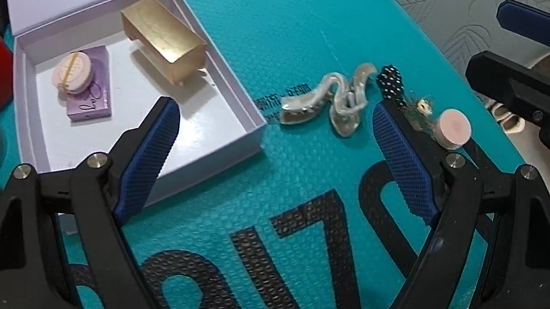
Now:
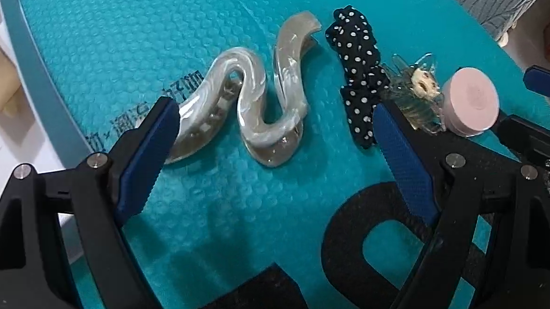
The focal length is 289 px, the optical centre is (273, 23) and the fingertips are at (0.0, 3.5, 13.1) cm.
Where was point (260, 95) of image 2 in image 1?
[345, 96]
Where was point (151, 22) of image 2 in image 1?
[279, 52]
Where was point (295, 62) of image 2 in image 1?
[362, 84]
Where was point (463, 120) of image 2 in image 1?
[447, 137]
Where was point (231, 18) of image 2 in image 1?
[326, 60]
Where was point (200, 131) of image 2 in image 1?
[307, 111]
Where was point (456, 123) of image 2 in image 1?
[442, 138]
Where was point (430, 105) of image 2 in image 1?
[426, 120]
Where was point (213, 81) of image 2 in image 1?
[324, 86]
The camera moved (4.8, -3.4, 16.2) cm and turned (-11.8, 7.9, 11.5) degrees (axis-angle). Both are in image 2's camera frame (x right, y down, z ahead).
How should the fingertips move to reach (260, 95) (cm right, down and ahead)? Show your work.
Match in image 1: (345, 96)
Lens distortion: small
Corrected for the turn = (345, 96) rotated by (11.8, -7.9, -11.5) degrees = (309, 23)
Parallax in y = 23 - 95 = -72 px
Pixels from centre = 23 - 23 = 0 px
Depth = (focal length × move down - pixels from centre × move ahead) / parallax = (289 × (-3.4) - 0 × 16.2) / (-72) = (-982.6 - 0) / (-72) = -982.6 / (-72) = 13.6 cm
Right of the camera = (x - centre x) × depth / focal length = (260 - 273) × 13.6 / 289 = -0.6 cm
Down from the camera = (y - centre y) × depth / focal length = (95 - 23) × 13.6 / 289 = 3.4 cm
From the fingertips = (right, down, depth) - fingertips = (-0.6, 3.4, 13.6) - (0.0, 3.5, 13.1) = (-0.6, -0.1, 0.5) cm
Is that point where the fingertips would close? maybe
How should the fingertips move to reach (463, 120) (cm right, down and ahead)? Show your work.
Match in image 1: (447, 137)
Lens distortion: noticeable, but triangulation still works here
Corrected for the turn = (447, 137) rotated by (11.8, -7.9, -11.5) degrees = (402, 39)
Parallax in y = 39 - 120 = -81 px
Pixels from centre = 39 - 23 = 16 px
Depth = (focal length × move down - pixels from centre × move ahead) / parallax = (289 × (-3.4) - 16 × 16.2) / (-81) = (-982.6 - 259.2) / (-81) = -1241.8 / (-81) = 15.3 cm
Right of the camera ≈ 12.6 cm
Down from the camera ≈ 6.5 cm
From the fingertips = (right, down, depth) - fingertips = (12.6, 6.5, 15.3) - (0.0, 3.5, 13.1) = (12.6, 3.0, 2.2) cm
Is that point where the fingertips would close? no
